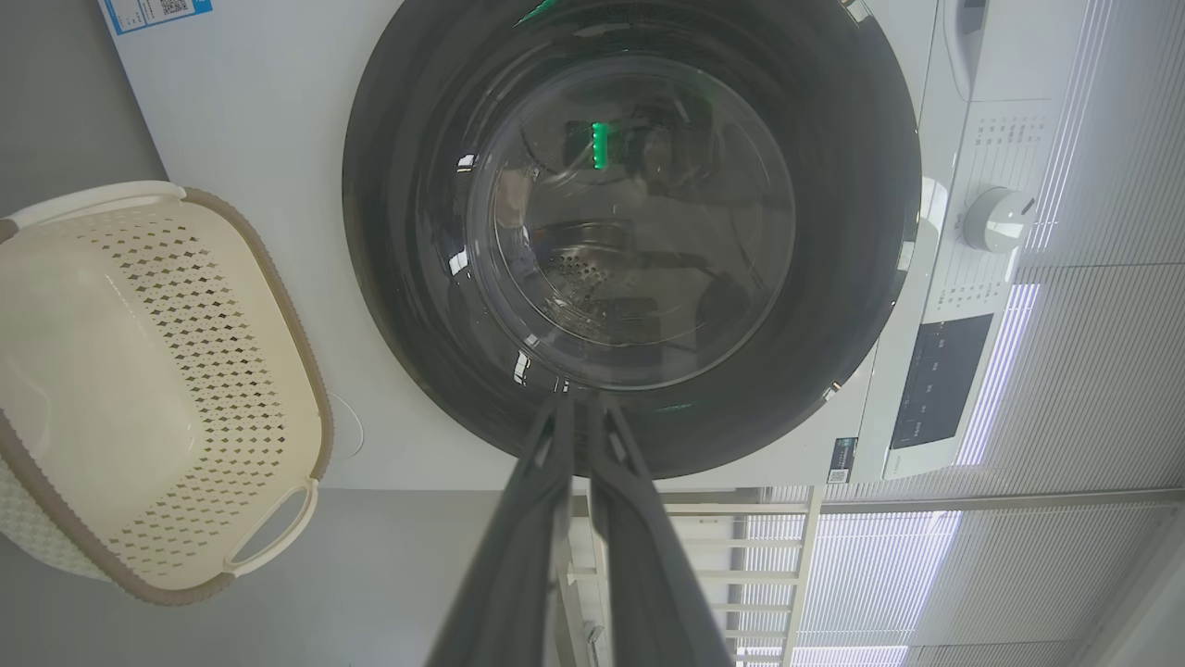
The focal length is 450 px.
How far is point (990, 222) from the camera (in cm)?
37.5
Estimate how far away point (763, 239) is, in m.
0.400
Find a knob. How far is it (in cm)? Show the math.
Position in the image: (994, 217)
Edge pixels: (965, 212), (1029, 227)
Size in pixels = √((1029 - 965)² + (227 - 212)²) = 66 px
Real size ≈ 5.5 cm
Depth = focal length × real size / size in pixels = 450 × 5.5 / 66 = 37.5 cm
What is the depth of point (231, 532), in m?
0.385
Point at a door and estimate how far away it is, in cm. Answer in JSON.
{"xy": [408, 277], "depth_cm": 40.4}
